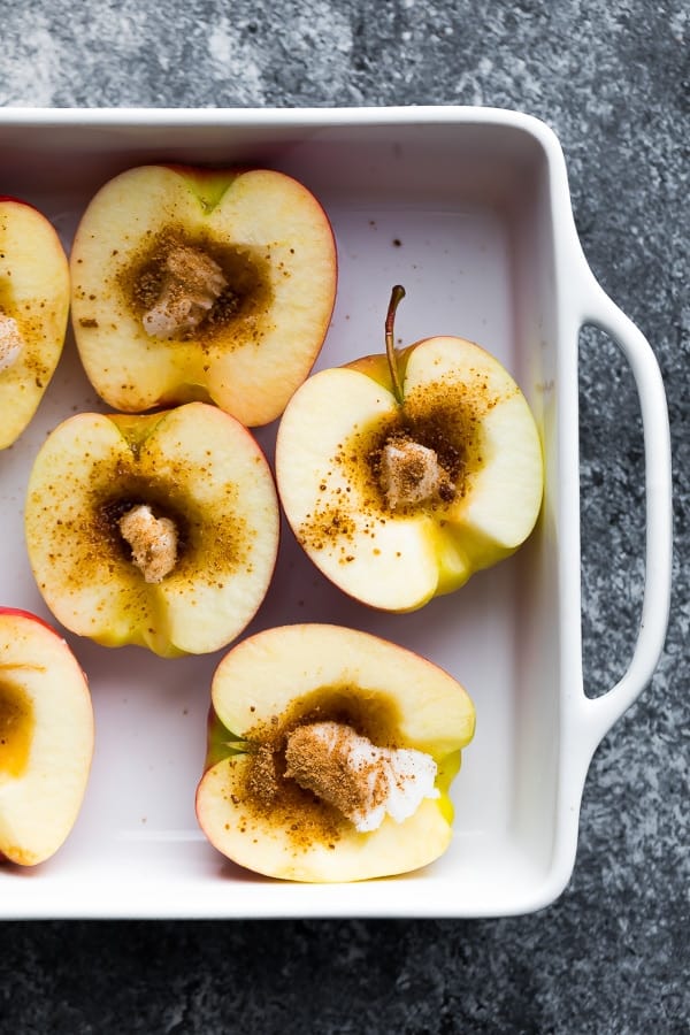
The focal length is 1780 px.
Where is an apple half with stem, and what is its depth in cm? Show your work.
Pixel: (409, 468)
Edge pixels: (322, 569), (499, 365)
Size in the image = sqrt((499 - 322)^2 + (569 - 365)^2) = 270 px
Physical size ≈ 7.7 cm
Distance from the camera = focal length * physical size / size in the image = 1780 * 7.7 / 270 = 50.8 cm
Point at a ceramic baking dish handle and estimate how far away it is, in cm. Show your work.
Pixel: (657, 508)
Edge pixels: (588, 267), (605, 733)
Size in the image = sqrt((605 - 588)^2 + (733 - 267)^2) = 466 px
Physical size ≈ 12.8 cm
Distance from the camera = focal length * physical size / size in the image = 1780 * 12.8 / 466 = 48.9 cm
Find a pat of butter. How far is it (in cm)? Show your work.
Pixel: (360, 774)
Edge pixels: (286, 748), (437, 797)
Size in the image = sqrt((437 - 286)^2 + (797 - 748)^2) = 159 px
Physical size ≈ 4.5 cm
Distance from the camera = focal length * physical size / size in the image = 1780 * 4.5 / 159 = 50.4 cm
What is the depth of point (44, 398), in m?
0.543
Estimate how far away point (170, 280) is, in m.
0.517
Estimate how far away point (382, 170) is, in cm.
53.6
